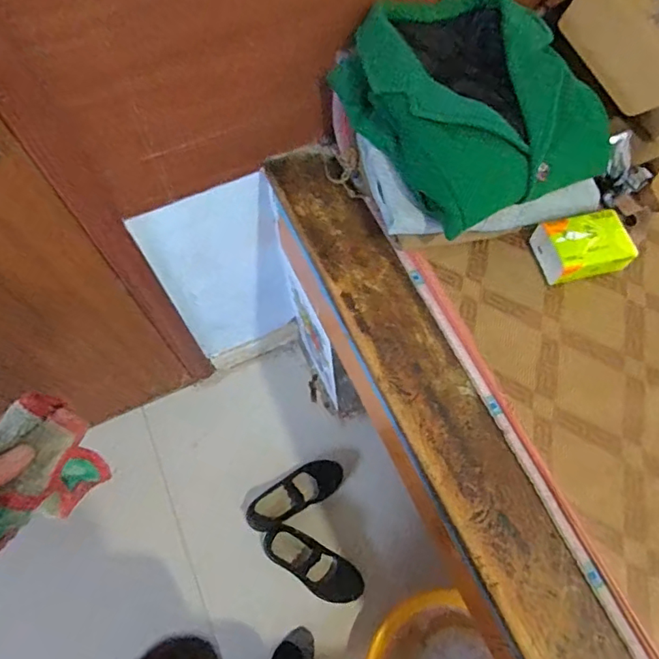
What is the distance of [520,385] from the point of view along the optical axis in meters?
0.700

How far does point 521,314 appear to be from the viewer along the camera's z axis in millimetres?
757

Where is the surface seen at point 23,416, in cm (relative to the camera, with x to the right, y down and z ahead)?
(-20.9, 6.0, 36.9)

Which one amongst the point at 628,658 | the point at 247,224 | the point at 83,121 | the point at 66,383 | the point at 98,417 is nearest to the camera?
the point at 628,658

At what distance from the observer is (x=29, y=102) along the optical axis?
2.148ft

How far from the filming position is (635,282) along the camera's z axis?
778 mm

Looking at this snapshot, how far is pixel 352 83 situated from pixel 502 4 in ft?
0.805

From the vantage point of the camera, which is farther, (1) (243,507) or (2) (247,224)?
(1) (243,507)

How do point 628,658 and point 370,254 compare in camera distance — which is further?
point 370,254

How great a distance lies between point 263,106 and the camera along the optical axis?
0.832 metres

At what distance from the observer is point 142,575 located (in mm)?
1185

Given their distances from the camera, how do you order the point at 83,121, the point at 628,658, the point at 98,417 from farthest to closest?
the point at 98,417 → the point at 83,121 → the point at 628,658

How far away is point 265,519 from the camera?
3.945ft

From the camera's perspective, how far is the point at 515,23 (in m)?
0.745

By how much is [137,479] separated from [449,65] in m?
1.104

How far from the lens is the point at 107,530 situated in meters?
1.211

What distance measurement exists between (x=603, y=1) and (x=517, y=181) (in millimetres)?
370

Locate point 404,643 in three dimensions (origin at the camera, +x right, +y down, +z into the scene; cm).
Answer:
(15.2, 63.8, 106.1)

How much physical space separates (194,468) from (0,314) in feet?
1.910

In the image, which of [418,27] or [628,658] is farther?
[418,27]

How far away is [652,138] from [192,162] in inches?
27.67

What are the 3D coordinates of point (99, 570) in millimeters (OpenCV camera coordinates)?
(-502, 528, 1173)

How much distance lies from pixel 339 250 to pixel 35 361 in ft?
2.202
